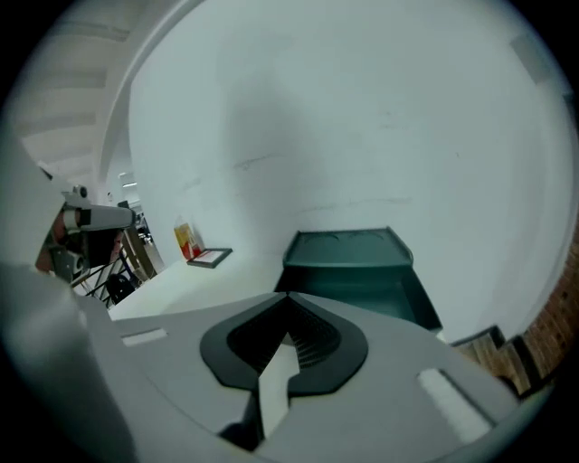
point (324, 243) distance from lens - 12.1 in.
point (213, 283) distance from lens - 13.3 in.
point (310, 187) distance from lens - 13.0 in.
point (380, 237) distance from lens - 11.0 in.
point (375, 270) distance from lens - 8.4 in.
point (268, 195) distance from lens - 14.7 in.
